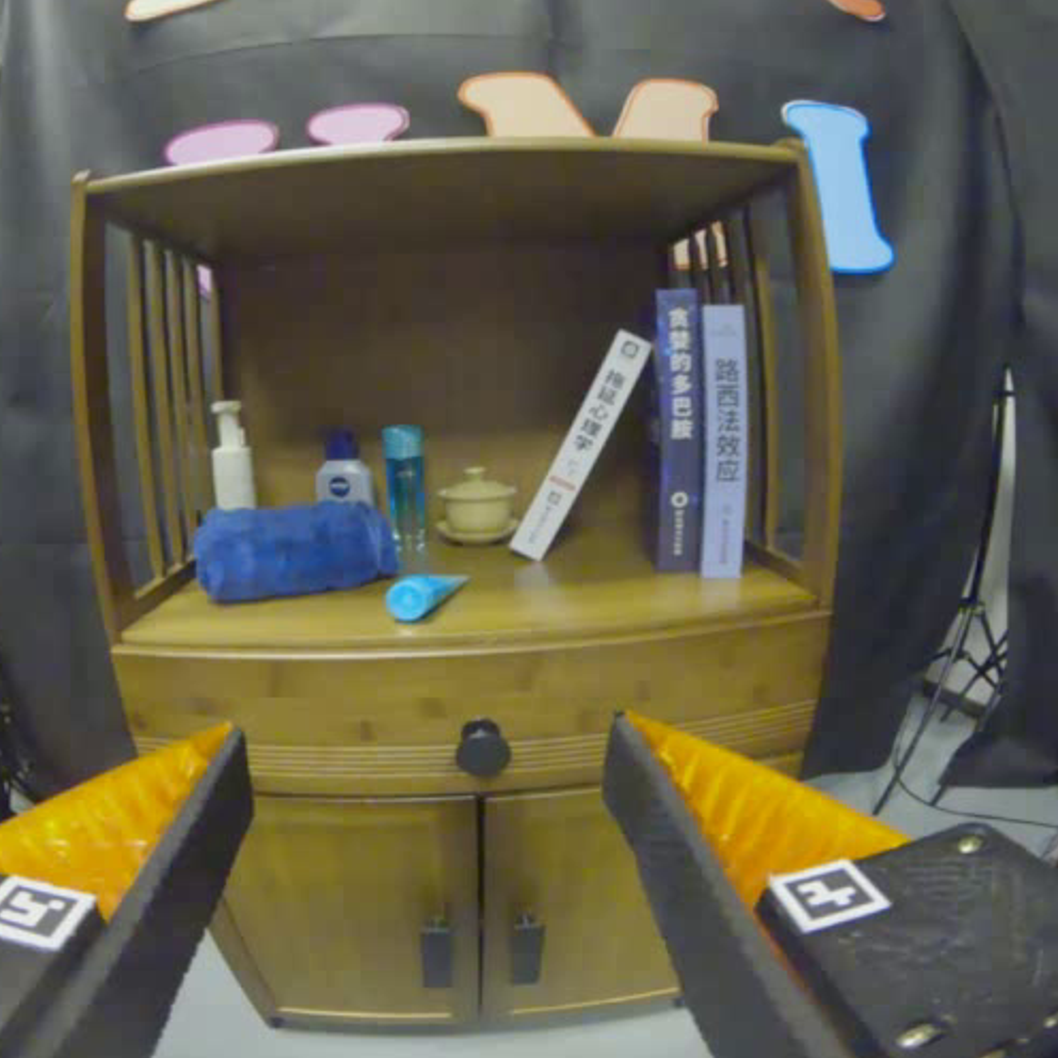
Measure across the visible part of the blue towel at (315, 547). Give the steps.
Physical size: about 17.0 cm
Opposite edges: (198, 558), (393, 541)
Size in the image = sqrt((393 - 198)^2 + (558 - 541)^2) = 196 px
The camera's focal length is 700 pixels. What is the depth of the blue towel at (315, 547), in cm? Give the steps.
Distance = focal length * physical size / size in the image = 700 * 17.0 / 196 = 60.7 cm
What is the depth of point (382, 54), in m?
0.792
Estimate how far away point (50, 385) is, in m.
0.801
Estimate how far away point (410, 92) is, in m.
0.799
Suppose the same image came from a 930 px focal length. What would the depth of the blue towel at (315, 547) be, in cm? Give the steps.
Distance = focal length * physical size / size in the image = 930 * 17.0 / 196 = 80.7 cm
